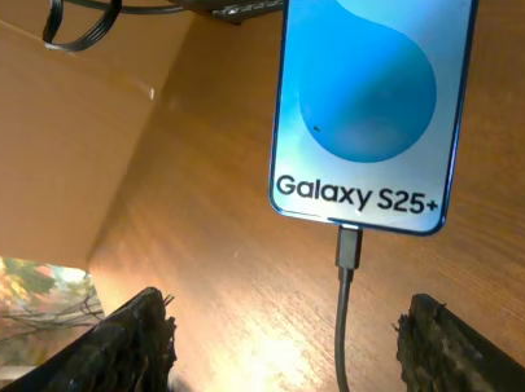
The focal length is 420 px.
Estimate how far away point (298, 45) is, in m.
0.176
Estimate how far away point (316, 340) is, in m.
0.365
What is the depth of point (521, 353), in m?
0.249
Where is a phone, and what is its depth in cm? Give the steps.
Position in the image: (377, 38)
Endpoints: (282, 56), (464, 82)
Span in the image = √((464 − 282)² + (82 − 56)²) = 184 px
Actual span ≈ 7.4 cm
Distance from the camera = focal length × actual span / span in the image = 420 × 7.4 / 184 = 16.9 cm
